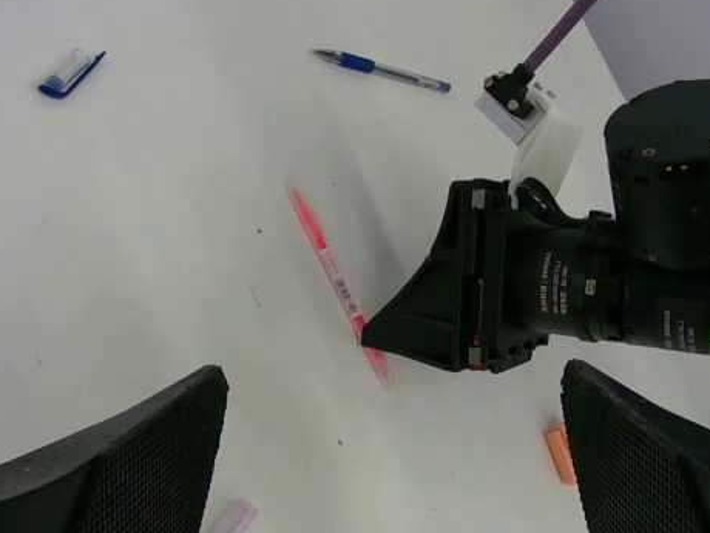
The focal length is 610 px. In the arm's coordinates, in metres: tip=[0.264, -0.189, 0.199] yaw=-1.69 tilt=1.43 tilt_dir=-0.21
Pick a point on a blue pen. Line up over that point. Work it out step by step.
Blue pen: at (344, 59)
Spot straight below the gripper: (176, 506)
Gap right in the image ≈ 0.066 m
Gap up in the image ≈ 0.342 m
Image right, in the arm's axes = (cos(yaw), sin(yaw)) = (cos(-1.69), sin(-1.69)) = (-0.119, -0.993)
Image up, in the arm's axes = (-sin(yaw), cos(yaw)) = (0.993, -0.119)
Move = gap right × image right + gap up × image up = 0.066 × (-0.119, -0.993) + 0.342 × (0.993, -0.119) = (0.332, -0.106) m
New position = tip + move = (0.264, -0.189) + (0.332, -0.106) = (0.596, -0.295) m
Length of the move = √(0.332² + (-0.106)²) = 0.349 m
Lined up before the move (within 0.02 m)? 0.349 ≥ 0.02, so no
